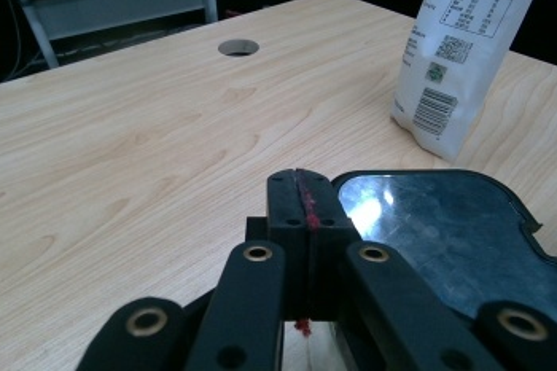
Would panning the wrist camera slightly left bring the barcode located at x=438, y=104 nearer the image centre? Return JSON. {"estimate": "no"}
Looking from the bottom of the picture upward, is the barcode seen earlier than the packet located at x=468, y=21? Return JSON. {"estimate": "yes"}
